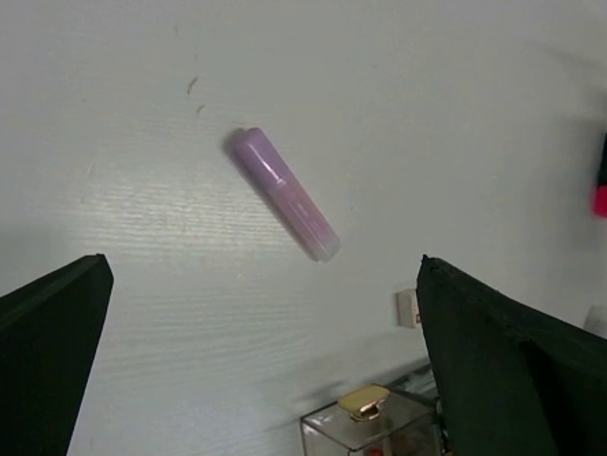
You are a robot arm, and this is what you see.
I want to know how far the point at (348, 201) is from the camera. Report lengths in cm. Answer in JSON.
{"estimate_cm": 43.9}
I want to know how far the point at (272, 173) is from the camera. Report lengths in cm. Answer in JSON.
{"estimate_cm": 38.0}
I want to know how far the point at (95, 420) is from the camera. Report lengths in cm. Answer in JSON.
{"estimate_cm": 33.3}
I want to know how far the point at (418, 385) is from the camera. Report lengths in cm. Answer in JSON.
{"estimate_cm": 46.7}
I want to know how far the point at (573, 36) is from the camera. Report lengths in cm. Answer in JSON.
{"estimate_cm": 62.0}
